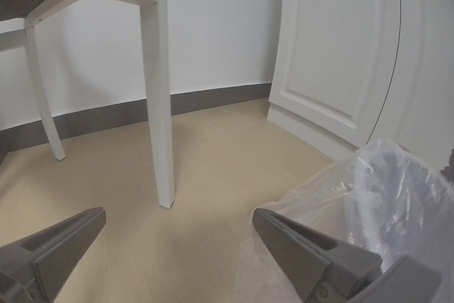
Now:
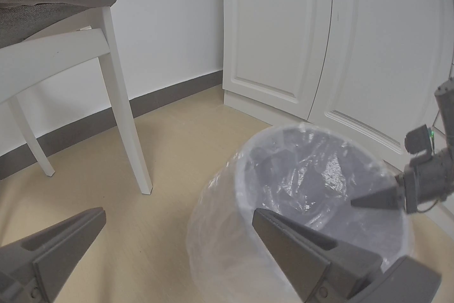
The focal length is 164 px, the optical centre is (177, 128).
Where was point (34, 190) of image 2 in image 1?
[38, 171]
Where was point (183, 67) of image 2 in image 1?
[228, 72]
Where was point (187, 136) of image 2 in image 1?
[224, 147]
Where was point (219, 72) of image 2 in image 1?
[267, 84]
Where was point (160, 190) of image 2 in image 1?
[183, 205]
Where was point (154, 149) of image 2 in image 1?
[184, 154]
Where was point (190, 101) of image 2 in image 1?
[230, 110]
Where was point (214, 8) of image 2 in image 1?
[267, 14]
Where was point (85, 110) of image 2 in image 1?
[113, 97]
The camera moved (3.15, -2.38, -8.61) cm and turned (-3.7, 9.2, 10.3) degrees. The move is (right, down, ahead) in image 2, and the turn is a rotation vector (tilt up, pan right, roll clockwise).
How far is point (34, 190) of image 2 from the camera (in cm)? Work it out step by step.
Match in image 1: (38, 171)
Lens distortion: too large to triangulate
Depth by eye ≈ 41.7 cm
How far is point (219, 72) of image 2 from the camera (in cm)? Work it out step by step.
Match in image 1: (267, 84)
Lens distortion: too large to triangulate
Depth by eye ≈ 99.1 cm
